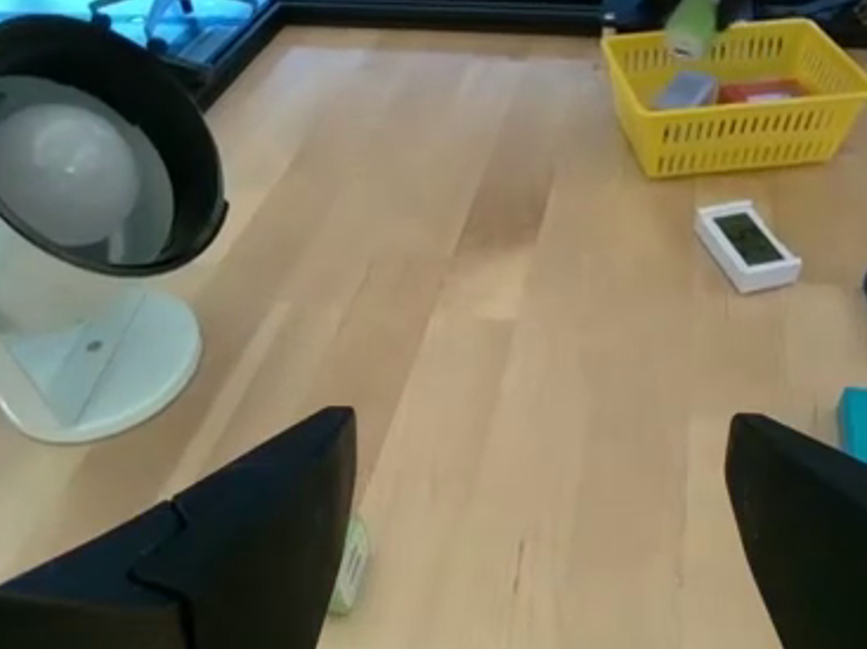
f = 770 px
Query: Which way should the gripper move sideways to back away from the white lamp-like fixture, right or left, from the camera's view?
Result: Right
Query: Gripper yanks the white lamp-like fixture sideways, camera view: which way does it go, right or left?
Result: Right
